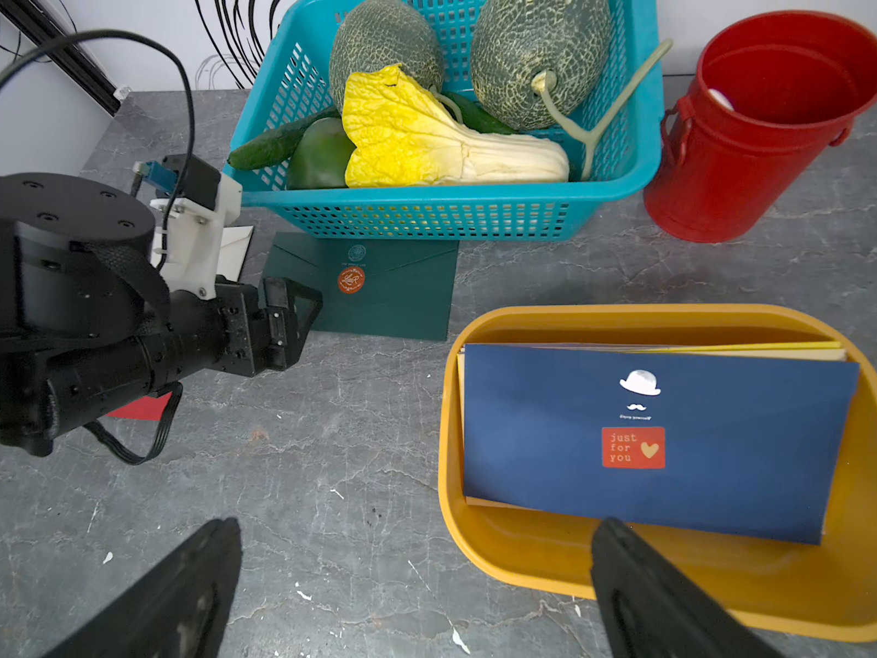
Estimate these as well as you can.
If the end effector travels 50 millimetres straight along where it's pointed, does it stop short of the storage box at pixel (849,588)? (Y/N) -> Y.
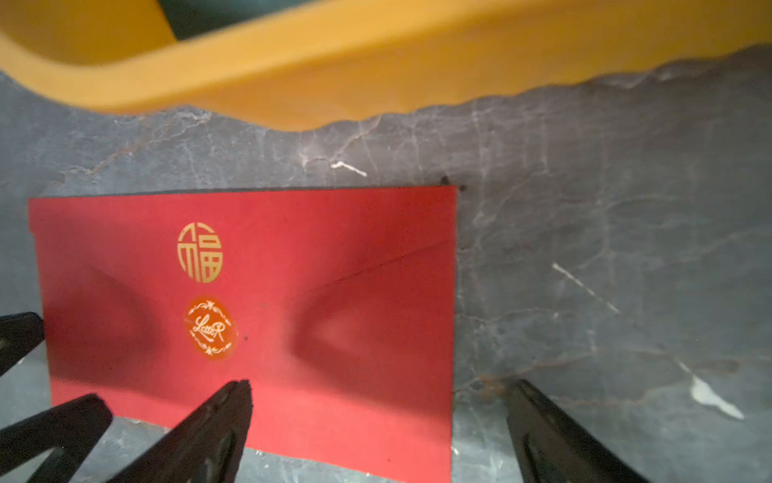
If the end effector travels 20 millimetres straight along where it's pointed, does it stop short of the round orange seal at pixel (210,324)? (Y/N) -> Y.
